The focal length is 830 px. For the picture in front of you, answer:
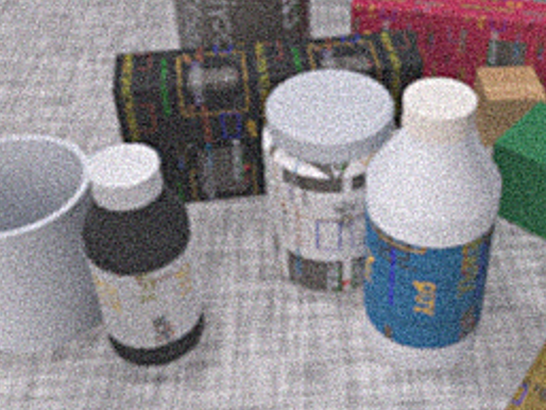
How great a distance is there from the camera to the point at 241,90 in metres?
0.458

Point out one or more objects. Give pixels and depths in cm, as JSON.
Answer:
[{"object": "mug", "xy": [26, 266], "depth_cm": 39.5}, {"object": "cube", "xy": [504, 98], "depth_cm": 51.0}]

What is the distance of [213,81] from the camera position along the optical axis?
45.3 centimetres

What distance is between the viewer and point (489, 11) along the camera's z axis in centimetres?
53.0

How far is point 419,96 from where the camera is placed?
0.338m

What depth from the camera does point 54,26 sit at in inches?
26.83

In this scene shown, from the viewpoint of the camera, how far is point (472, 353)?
41.3 cm

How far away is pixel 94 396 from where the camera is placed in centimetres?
41.0
